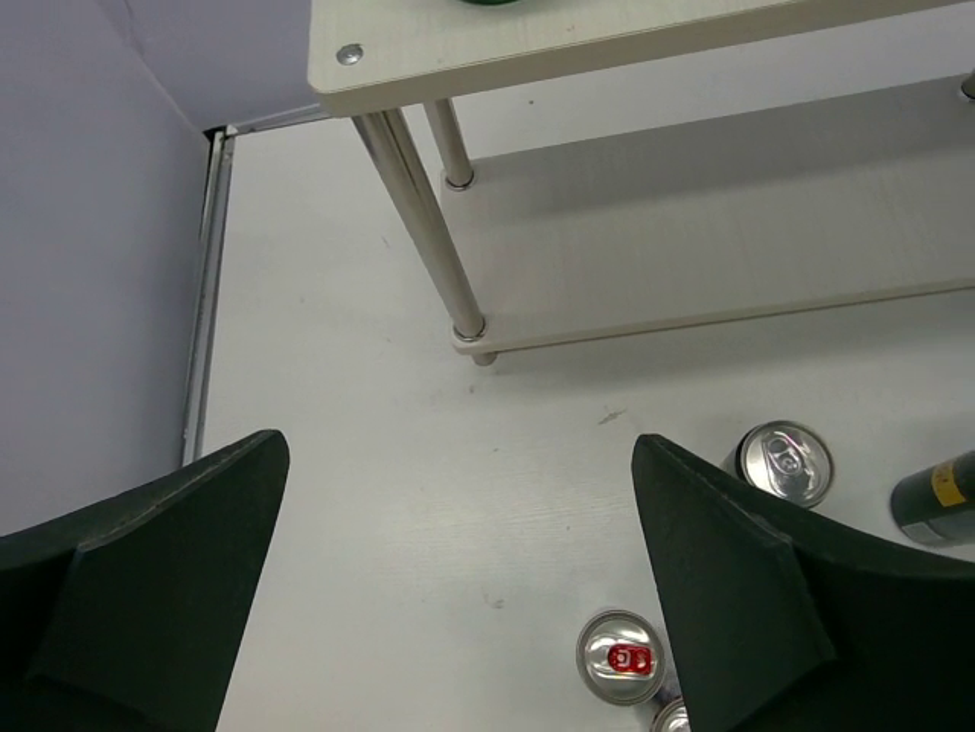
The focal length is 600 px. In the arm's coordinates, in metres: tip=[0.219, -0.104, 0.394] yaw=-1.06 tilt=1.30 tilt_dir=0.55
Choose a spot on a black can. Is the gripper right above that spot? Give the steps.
Black can: pixel (933, 504)
Going straight down, the gripper lands at: (534, 577)
Error right in the picture ≈ 0.280 m
Error up in the picture ≈ 0.039 m
Picture right, in the arm's axes = (cos(yaw), sin(yaw)) = (cos(-1.06), sin(-1.06)) = (0.489, -0.872)
Picture up, in the arm's axes = (-sin(yaw), cos(yaw)) = (0.872, 0.489)
Move = error right × picture right + error up × picture up = 0.280 × (0.489, -0.872) + 0.039 × (0.872, 0.489) = (0.171, -0.225) m
Target = tip + move = (0.219, -0.104) + (0.171, -0.225) = (0.390, -0.329) m
Length of the move = √(0.171² + (-0.225)²) = 0.283 m
Lined up (within 0.02 m)? 0.283 ≥ 0.02, so no
